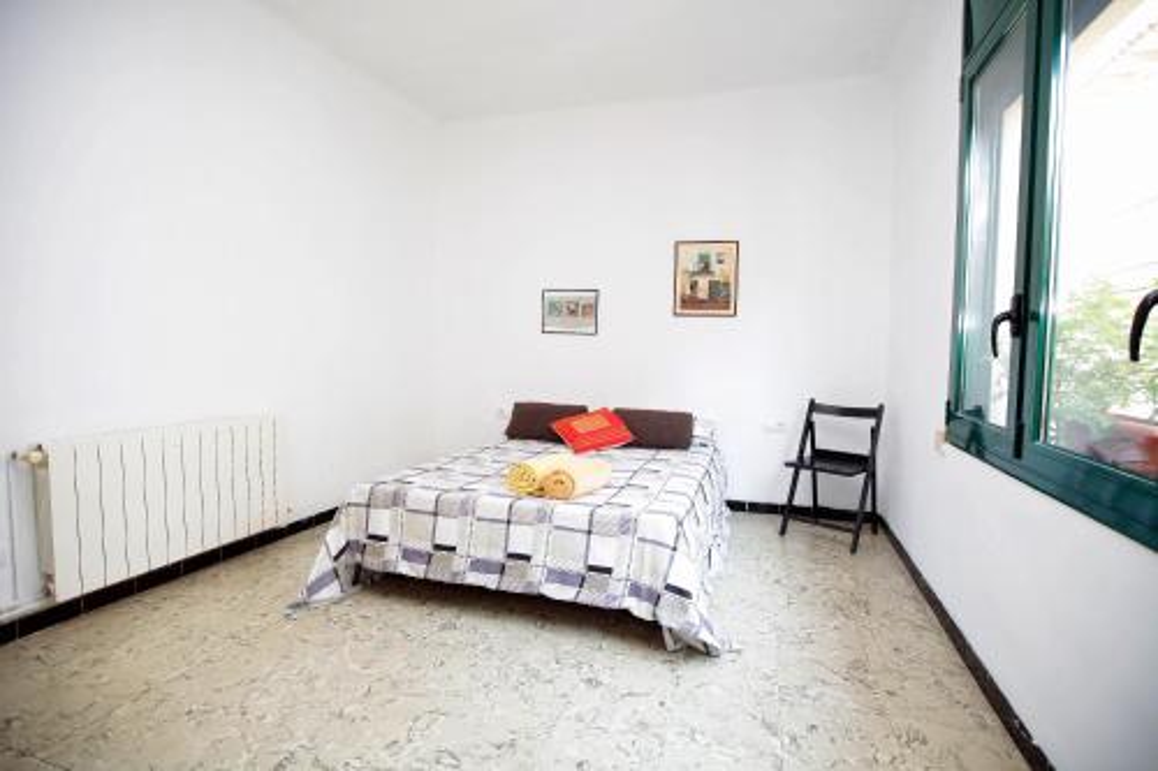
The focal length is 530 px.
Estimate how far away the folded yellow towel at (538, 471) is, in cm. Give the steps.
Endpoints: (505, 474), (571, 456)
Actual size ≈ 30.3 cm
Size in the image = √((571 - 505)² + (474 - 456)²) = 68 px
Distance = focal length × actual size / size in the image = 530 × 30.3 / 68 = 236.2 cm
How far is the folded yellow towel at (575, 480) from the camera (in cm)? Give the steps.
Endpoints: (541, 488), (610, 465)
Actual size ≈ 31.6 cm
Size in the image = √((610 - 541)² + (488 - 465)²) = 73 px
Distance = focal length × actual size / size in the image = 530 × 31.6 / 73 = 229.4 cm
